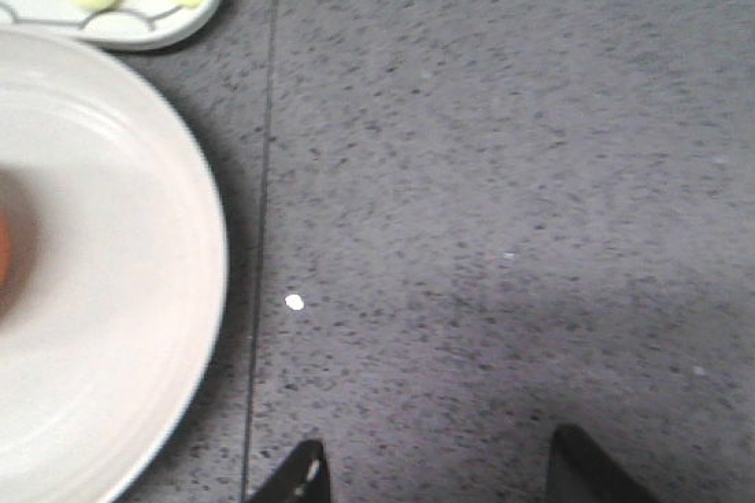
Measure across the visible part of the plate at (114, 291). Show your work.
True size ≈ 15.2 cm
Opposite edges: (113, 59), (113, 499)
Size in the image = 499 - 59 = 440 px
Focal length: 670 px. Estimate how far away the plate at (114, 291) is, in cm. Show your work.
Depth = focal length * true size / size in the image = 670 * 15.2 / 440 = 23.1 cm
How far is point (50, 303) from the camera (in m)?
0.247
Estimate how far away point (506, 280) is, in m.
0.260
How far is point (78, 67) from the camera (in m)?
0.250
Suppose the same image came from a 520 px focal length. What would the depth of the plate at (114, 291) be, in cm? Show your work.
Depth = focal length * true size / size in the image = 520 * 15.2 / 440 = 18.0 cm
